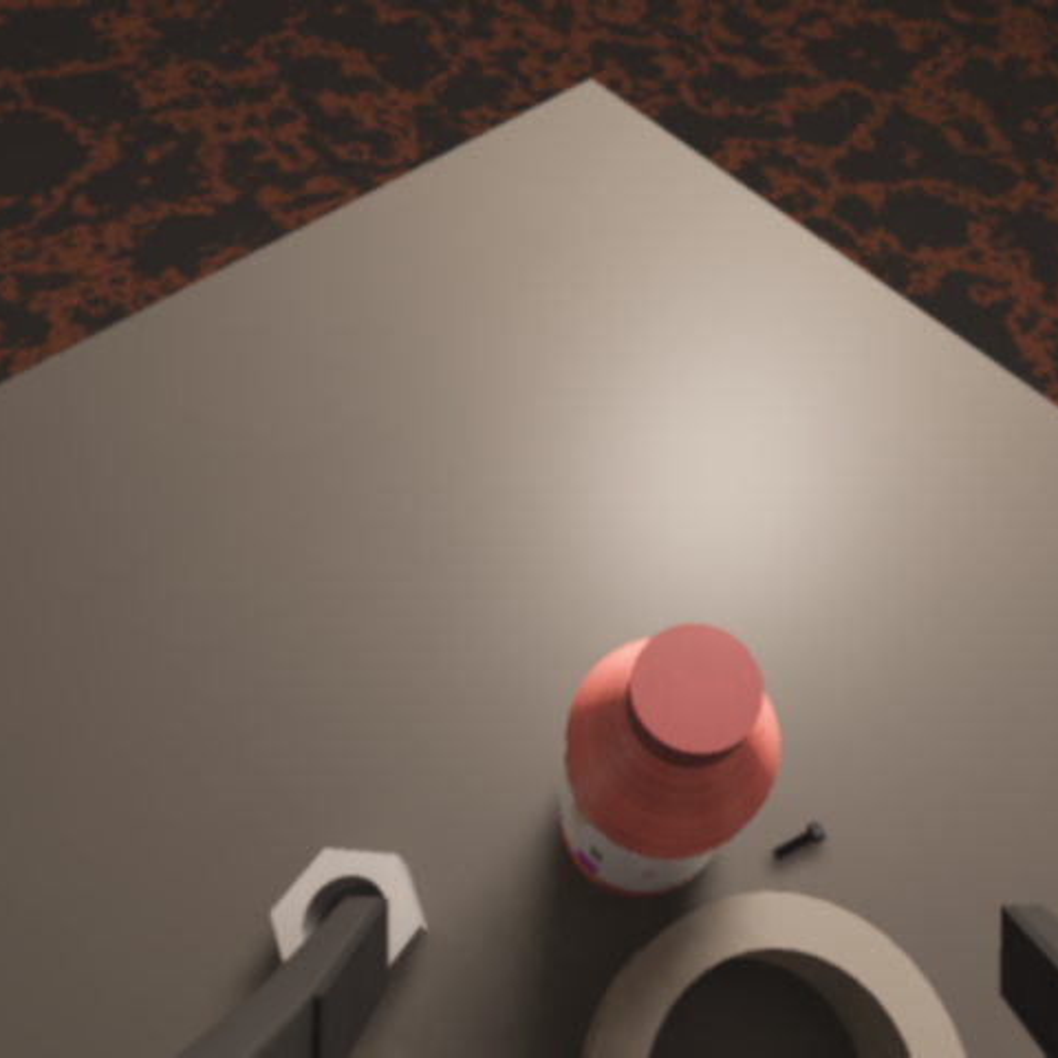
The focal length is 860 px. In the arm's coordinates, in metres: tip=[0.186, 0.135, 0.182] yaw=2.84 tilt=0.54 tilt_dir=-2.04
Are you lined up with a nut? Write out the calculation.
Nut: pixel (344, 876)
Going straight down, the gripper lands at: (633, 976)
Gap right in the image ≈ -0.087 m
Gap up in the image ≈ 0.028 m
Image right, in the arm's axes = (cos(yaw), sin(yaw)) = (cos(2.84), sin(2.84)) = (-0.955, 0.297)
Image up, in the arm's axes = (-sin(yaw), cos(yaw)) = (-0.297, -0.955)
Move = gap right · image right + gap up · image up = -0.087 · (-0.955, 0.297) + 0.028 · (-0.297, -0.955) = (0.075, -0.053) m
New position = tip + move = (0.186, 0.135) + (0.075, -0.053) = (0.261, 0.082) m
Distance to move = √(0.075² + (-0.053)²) = 0.092 m
Lined up (within 0.02 m)? 0.092 ≥ 0.02, so no
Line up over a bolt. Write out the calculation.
Bolt: pixel (801, 840)
Going straight down, the gripper lands at: (633, 976)
Gap right in the image ≈ 0.062 m
Gap up in the image ≈ 0.044 m
Image right, in the arm's axes = (cos(yaw), sin(yaw)) = (cos(2.84), sin(2.84)) = (-0.955, 0.297)
Image up, in the arm's axes = (-sin(yaw), cos(yaw)) = (-0.297, -0.955)
Move = gap right · image right + gap up · image up = 0.062 · (-0.955, 0.297) + 0.044 · (-0.297, -0.955) = (-0.072, -0.024) m
New position = tip + move = (0.186, 0.135) + (-0.072, -0.024) = (0.114, 0.111) m
Distance to move = √((-0.072)² + (-0.024)²) = 0.076 m
Lined up to begin with (within 0.02 m)? 0.076 ≥ 0.02, so no
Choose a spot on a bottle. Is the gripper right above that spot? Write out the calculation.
Bottle: pixel (664, 759)
Going straight down, the gripper lands at: (633, 976)
Gap right in the image ≈ 0.000 m
Gap up in the image ≈ 0.041 m
Image right, in the arm's axes = (cos(yaw), sin(yaw)) = (cos(2.84), sin(2.84)) = (-0.955, 0.297)
Image up, in the arm's axes = (-sin(yaw), cos(yaw)) = (-0.297, -0.955)
Move = gap right · image right + gap up · image up = 0.000 · (-0.955, 0.297) + 0.041 · (-0.297, -0.955) = (-0.012, -0.039) m
New position = tip + move = (0.186, 0.135) + (-0.012, -0.039) = (0.174, 0.096) m
Distance to move = √((-0.012)² + (-0.039)²) = 0.041 m
Lined up (within 0.02 m)? 0.041 ≥ 0.02, so no
